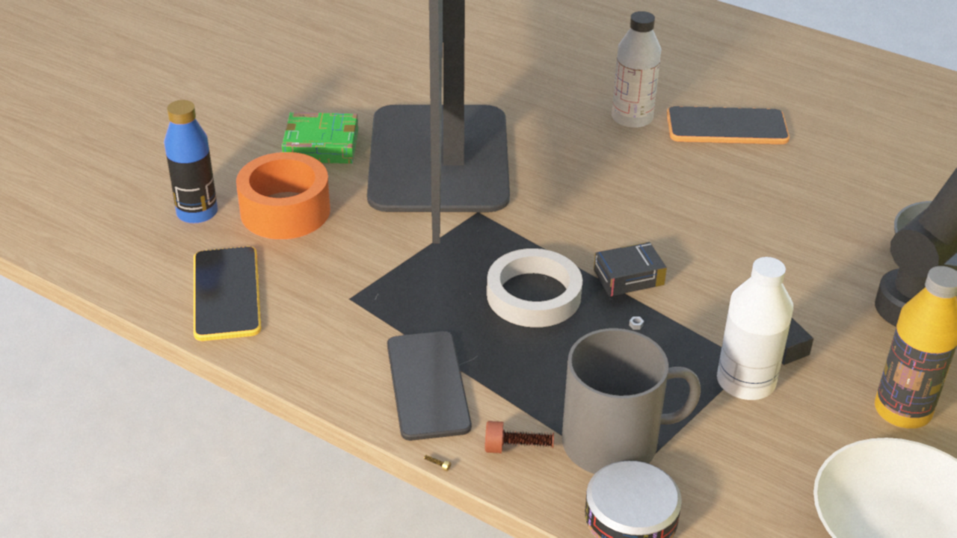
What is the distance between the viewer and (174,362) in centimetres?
138.5

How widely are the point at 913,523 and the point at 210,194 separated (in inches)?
32.89

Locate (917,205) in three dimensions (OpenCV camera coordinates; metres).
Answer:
(0.505, -0.074, 1.513)

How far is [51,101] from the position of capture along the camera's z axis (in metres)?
1.717

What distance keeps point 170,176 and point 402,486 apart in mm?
850

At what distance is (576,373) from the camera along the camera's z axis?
1.251 meters

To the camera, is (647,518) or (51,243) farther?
(51,243)

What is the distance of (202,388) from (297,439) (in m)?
0.218

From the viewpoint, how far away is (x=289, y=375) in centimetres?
133.7

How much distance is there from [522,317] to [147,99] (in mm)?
648

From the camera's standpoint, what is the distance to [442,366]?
1.337 meters

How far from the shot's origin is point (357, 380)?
133.2 centimetres

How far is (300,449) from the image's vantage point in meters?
2.231

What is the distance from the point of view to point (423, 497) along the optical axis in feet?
7.069

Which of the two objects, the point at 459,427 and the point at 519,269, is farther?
the point at 519,269

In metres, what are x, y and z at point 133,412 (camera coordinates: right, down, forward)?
(-0.602, 0.250, 2.293)

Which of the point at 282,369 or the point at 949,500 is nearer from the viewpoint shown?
the point at 949,500
